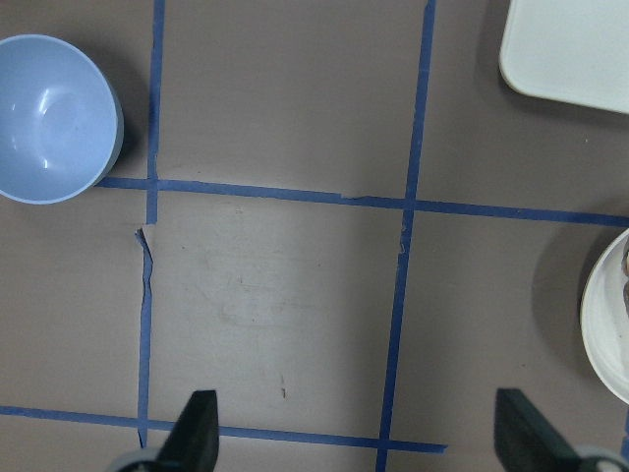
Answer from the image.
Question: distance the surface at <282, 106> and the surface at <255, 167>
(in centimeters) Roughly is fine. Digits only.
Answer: 6

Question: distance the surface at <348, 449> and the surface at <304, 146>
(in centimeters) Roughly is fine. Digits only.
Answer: 30

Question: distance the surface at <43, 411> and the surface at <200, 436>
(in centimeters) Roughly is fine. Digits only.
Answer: 42

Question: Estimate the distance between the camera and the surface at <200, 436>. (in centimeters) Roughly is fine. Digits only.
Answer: 13

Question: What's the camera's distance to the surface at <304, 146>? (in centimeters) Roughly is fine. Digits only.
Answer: 42

